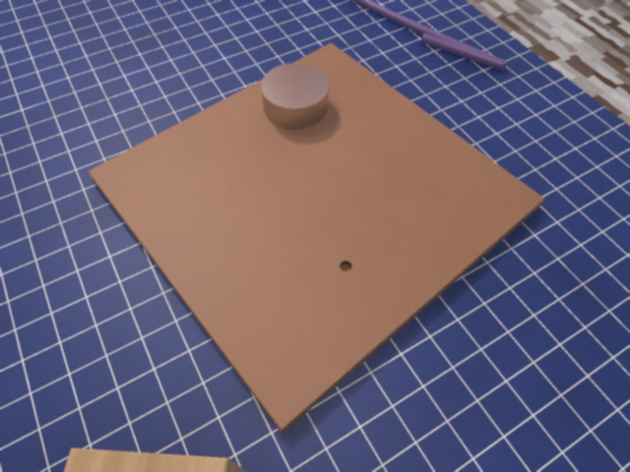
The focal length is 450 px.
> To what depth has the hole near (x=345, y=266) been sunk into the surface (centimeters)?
About 0.4 centimetres.
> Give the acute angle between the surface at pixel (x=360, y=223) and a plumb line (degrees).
About 90°.
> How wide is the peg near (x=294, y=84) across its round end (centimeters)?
About 4.2 centimetres.
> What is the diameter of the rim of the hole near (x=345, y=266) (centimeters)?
About 0.6 centimetres.
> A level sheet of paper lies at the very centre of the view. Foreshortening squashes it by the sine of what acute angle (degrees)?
About 58°.
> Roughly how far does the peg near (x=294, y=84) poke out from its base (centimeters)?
About 1.7 centimetres.
